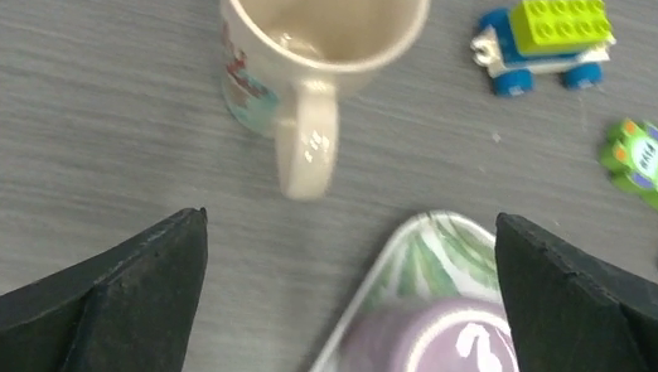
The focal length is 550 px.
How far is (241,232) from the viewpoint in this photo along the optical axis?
0.33 m

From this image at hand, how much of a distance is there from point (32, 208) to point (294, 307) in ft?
0.52

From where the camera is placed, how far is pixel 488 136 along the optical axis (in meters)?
0.39

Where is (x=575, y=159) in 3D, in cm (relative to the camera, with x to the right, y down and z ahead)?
(18.9, -2.0, 40.4)

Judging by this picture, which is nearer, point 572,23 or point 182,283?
point 182,283

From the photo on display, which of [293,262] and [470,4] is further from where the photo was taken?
[470,4]

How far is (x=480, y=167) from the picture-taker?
383 millimetres

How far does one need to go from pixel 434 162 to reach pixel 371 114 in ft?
0.18

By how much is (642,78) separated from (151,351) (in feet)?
1.50

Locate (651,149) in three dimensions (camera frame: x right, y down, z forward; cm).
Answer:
(24.8, -2.8, 40.2)

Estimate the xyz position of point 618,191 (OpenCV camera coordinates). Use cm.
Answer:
(22.4, 0.4, 40.8)

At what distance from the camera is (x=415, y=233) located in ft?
1.16

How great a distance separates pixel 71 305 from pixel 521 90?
1.177 feet

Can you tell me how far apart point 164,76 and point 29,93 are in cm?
7.5

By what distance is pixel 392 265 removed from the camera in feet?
1.14

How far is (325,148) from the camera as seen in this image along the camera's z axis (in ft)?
0.75

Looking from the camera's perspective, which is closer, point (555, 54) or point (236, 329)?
point (236, 329)

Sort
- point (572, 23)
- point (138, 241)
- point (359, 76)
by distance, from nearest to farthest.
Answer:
point (138, 241) < point (359, 76) < point (572, 23)

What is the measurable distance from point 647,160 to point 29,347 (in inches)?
17.00

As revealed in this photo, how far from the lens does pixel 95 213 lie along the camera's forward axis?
1.039 ft

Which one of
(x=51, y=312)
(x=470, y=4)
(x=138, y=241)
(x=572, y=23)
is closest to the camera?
(x=51, y=312)

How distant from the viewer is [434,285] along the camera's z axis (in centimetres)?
35.3

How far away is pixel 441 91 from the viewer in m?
0.39
